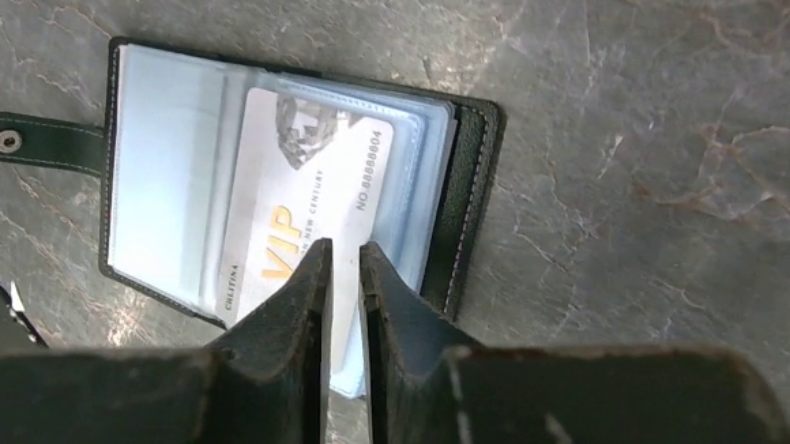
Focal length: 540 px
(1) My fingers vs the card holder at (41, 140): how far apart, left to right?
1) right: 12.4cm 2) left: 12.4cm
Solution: 2) left: 12.4cm
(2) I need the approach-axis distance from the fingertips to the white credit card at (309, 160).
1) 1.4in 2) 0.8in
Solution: 1) 1.4in
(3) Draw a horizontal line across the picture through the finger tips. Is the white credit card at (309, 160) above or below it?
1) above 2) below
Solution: 1) above
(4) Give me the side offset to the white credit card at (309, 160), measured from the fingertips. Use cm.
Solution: left: 1.1cm
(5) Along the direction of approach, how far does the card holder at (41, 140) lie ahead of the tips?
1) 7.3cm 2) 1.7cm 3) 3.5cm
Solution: 1) 7.3cm
